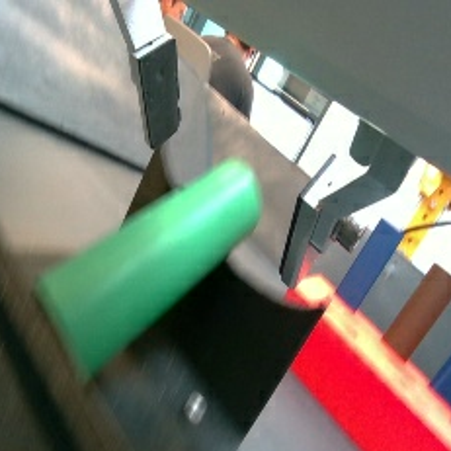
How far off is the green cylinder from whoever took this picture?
Its depth is about 10 centimeters.
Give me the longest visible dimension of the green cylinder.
Best guess, 10 centimeters.
